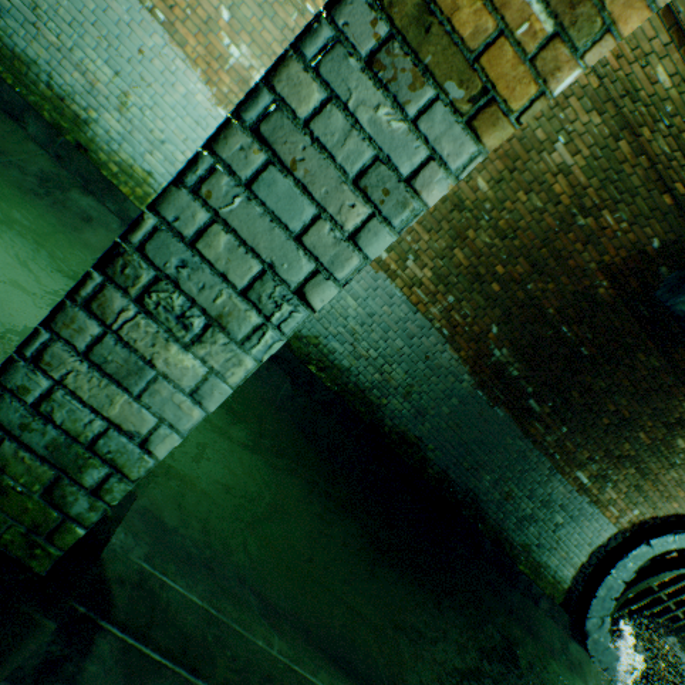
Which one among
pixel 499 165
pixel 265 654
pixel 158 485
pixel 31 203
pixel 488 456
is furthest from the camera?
pixel 488 456

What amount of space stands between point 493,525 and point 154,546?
6.48 m

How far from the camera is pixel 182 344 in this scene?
1.12 meters

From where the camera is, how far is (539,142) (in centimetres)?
503

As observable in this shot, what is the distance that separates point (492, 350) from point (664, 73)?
3.71m

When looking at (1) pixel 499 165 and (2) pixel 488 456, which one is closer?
(1) pixel 499 165

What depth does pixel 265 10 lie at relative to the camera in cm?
527

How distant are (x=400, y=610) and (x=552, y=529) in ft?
13.5

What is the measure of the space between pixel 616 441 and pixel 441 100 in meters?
7.46

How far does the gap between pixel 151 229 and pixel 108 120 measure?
215 inches

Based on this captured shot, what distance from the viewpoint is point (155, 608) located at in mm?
1698

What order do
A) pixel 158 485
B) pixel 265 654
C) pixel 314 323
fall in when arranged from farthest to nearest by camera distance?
pixel 314 323 > pixel 158 485 > pixel 265 654

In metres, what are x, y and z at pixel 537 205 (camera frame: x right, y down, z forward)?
(2.36, -1.64, 5.48)

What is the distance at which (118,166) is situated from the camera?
5601mm

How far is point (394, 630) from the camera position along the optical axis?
4038mm

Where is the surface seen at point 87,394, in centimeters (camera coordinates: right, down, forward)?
(-62, 13, 113)

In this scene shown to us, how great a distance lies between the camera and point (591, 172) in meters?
4.91

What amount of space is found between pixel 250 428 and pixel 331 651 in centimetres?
256

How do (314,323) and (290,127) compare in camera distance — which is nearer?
(290,127)

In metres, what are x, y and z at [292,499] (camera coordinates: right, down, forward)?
(-0.50, 1.58, 4.50)

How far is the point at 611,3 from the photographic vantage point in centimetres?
101

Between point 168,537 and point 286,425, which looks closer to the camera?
point 168,537

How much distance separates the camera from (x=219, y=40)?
17.6 ft
